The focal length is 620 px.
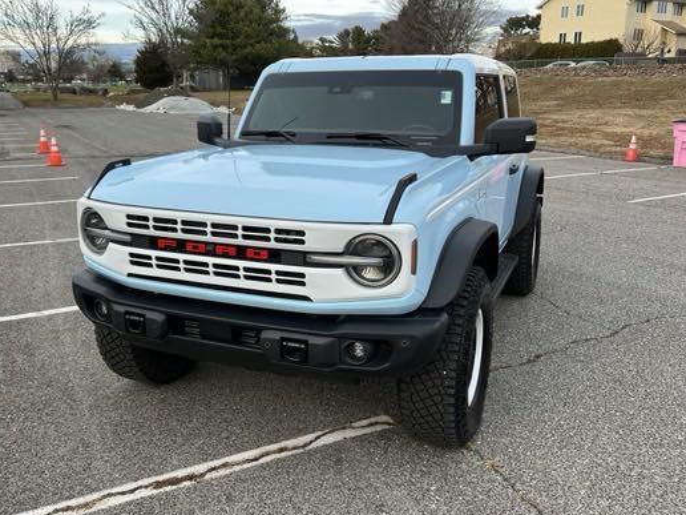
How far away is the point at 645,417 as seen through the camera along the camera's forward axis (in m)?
3.33

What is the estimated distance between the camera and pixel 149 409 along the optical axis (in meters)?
3.29

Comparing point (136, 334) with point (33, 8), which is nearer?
point (136, 334)

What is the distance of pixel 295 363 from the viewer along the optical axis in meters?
2.48

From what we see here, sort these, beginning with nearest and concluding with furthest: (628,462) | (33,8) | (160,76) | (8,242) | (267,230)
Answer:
(267,230), (628,462), (8,242), (33,8), (160,76)

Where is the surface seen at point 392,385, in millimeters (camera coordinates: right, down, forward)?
(285, 733, 3593)

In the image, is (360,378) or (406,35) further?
(406,35)

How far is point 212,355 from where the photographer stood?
2.65 metres

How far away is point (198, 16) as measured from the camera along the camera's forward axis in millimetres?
46753

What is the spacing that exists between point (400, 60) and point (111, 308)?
2420 mm

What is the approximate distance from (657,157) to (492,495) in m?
13.6

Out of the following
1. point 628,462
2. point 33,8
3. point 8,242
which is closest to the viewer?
point 628,462

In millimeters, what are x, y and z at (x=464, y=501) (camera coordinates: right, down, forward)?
(508, 1019, 2651)

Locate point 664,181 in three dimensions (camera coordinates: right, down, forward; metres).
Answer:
(5.73, -1.36, 11.22)

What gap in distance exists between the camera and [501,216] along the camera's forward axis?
410 centimetres

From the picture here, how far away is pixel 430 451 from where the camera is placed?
2.99m

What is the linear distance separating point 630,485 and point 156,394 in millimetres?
2402

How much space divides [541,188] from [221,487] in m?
3.89

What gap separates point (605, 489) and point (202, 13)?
4958 cm

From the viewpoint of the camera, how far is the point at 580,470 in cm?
286

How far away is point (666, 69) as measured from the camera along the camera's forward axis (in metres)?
31.3

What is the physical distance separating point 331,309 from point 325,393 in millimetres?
1172
